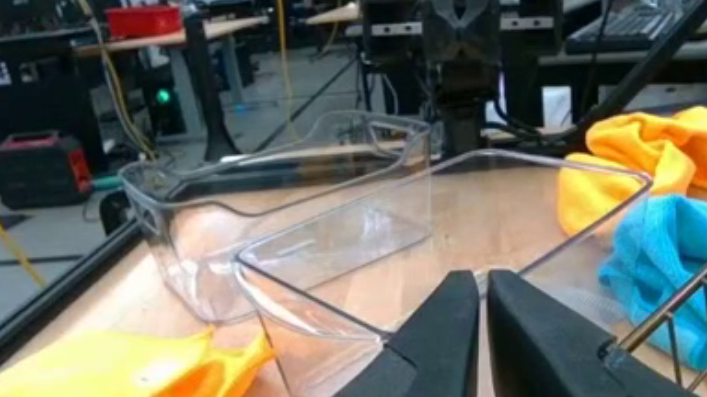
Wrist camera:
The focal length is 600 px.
Input: I need to know which is nearer the camera, the spot at x=374, y=56 or the spot at x=190, y=350.
(A) the spot at x=190, y=350
(B) the spot at x=374, y=56
Output: (A) the spot at x=190, y=350
Input: In this image, which is closer: the spot at x=317, y=269 or the spot at x=61, y=153?
(A) the spot at x=61, y=153
(B) the spot at x=317, y=269
Output: (B) the spot at x=317, y=269
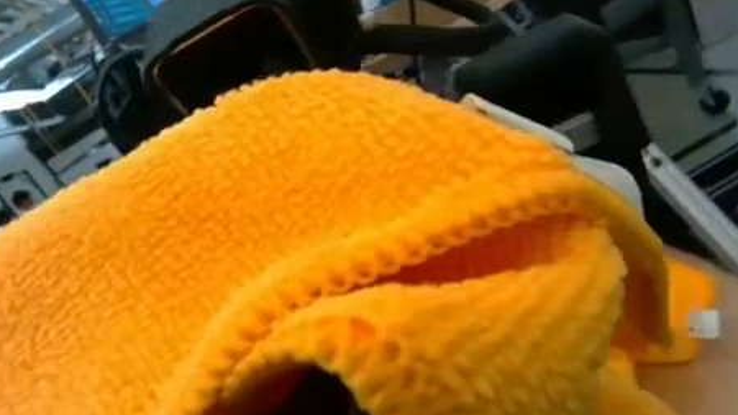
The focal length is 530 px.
Input: I need to know which is nearer the camera, the spot at x=727, y=292 or the spot at x=205, y=35.
(A) the spot at x=727, y=292
(B) the spot at x=205, y=35
Output: (B) the spot at x=205, y=35
Input: In this image, which is closer: the spot at x=686, y=7 or the spot at x=195, y=53?
(A) the spot at x=686, y=7
(B) the spot at x=195, y=53
Output: (B) the spot at x=195, y=53
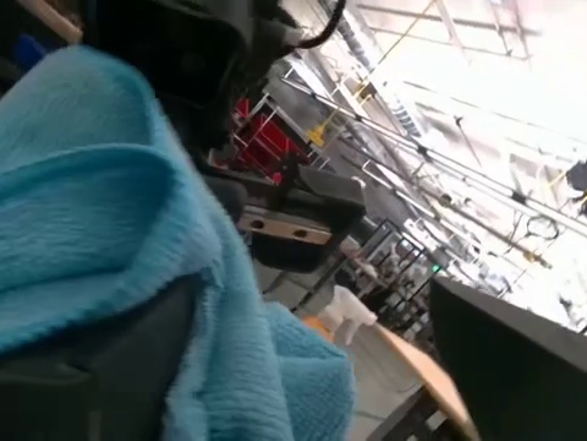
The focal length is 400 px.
Input: I need to know which is nearer the camera, the spot at x=126, y=395 or the spot at x=394, y=180.
(A) the spot at x=394, y=180
(B) the spot at x=126, y=395
Output: (B) the spot at x=126, y=395
Input: In this image, which is closer: the spot at x=164, y=379 or the spot at x=72, y=355?
(A) the spot at x=164, y=379
(B) the spot at x=72, y=355
Output: (B) the spot at x=72, y=355
